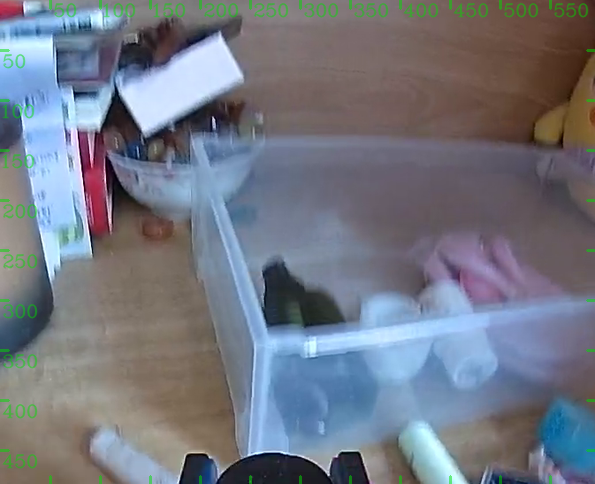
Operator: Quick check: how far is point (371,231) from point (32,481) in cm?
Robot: 25.2 centimetres.
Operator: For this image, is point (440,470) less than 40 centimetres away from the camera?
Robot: Yep.
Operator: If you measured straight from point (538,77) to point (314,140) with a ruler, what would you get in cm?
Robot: 29.3 centimetres.
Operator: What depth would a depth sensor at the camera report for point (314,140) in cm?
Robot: 30.7 centimetres.
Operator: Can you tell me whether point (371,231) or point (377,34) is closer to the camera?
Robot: Point (371,231).
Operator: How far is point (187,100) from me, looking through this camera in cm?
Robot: 32.4 centimetres.
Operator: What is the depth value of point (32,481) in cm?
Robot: 18.7 centimetres.
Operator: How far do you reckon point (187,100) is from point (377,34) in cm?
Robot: 17.6 centimetres.
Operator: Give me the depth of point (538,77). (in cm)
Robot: 47.0 centimetres.
